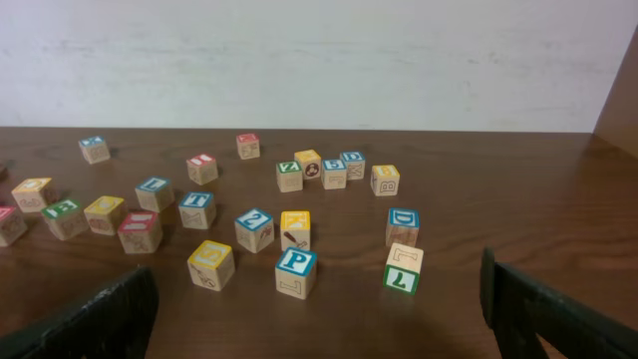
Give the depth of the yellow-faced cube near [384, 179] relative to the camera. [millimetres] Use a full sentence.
The distance between the lens and the yellow-faced cube near [384, 179] is 426 mm.
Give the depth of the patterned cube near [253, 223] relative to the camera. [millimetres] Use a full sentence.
The distance between the lens and the patterned cube near [253, 223] is 334 mm.
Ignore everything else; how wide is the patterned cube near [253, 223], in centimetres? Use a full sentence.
Width-wise, the patterned cube near [253, 223] comes in at 4.3 cm.
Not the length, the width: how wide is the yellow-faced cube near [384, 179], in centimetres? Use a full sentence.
To grasp the yellow-faced cube near [384, 179], the gripper must open about 3.5 cm.
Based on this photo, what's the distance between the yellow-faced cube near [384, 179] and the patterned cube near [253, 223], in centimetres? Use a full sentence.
Going straight from the yellow-faced cube near [384, 179] to the patterned cube near [253, 223] covers 18.5 cm.
